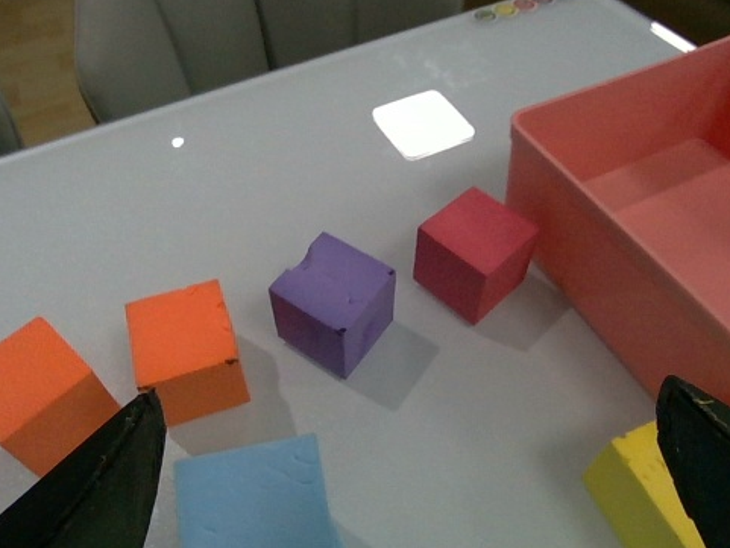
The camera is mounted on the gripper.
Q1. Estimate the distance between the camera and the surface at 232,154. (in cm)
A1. roughly 55 cm

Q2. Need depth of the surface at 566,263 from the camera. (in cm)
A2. roughly 42 cm

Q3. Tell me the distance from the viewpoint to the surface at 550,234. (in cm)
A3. roughly 43 cm

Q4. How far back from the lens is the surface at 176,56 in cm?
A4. roughly 72 cm

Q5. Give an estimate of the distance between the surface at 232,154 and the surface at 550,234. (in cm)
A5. roughly 29 cm

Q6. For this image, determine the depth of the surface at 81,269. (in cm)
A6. roughly 46 cm

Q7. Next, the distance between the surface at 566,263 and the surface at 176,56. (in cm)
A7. roughly 54 cm

